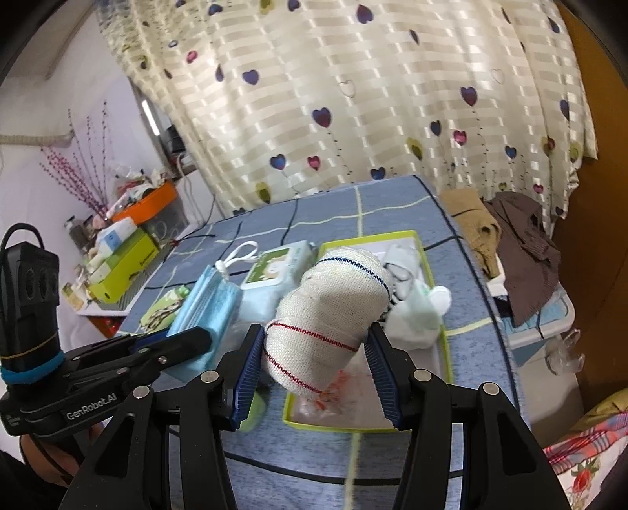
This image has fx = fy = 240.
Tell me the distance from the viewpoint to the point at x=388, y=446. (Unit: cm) 16.9cm.
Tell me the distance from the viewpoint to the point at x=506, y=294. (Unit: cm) 48.7cm.
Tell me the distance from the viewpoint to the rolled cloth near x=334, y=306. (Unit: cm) 10.6cm.
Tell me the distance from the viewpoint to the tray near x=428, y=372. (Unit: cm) 7.7cm.
